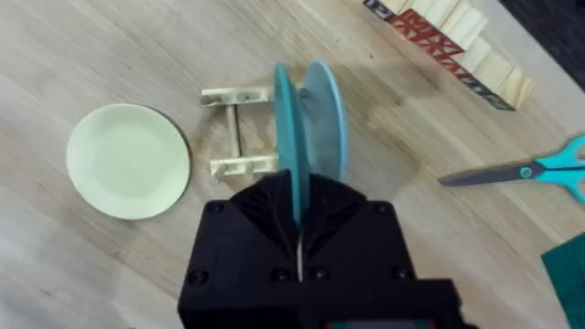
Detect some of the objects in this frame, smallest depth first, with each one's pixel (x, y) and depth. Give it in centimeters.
- wooden block: [464, 23]; 27.4 cm
- wooden block: [411, 25]; 29.7 cm
- wooden block: [479, 49]; 30.8 cm
- wooden block: [226, 96]; 31.0 cm
- wooden block: [493, 71]; 31.3 cm
- wooden block: [517, 88]; 31.7 cm
- wooden block: [449, 64]; 32.3 cm
- wooden block: [263, 163]; 32.7 cm
- pale green plate: [126, 161]; 32.9 cm
- wooden block: [472, 82]; 33.0 cm
- teal scissors: [566, 167]; 35.8 cm

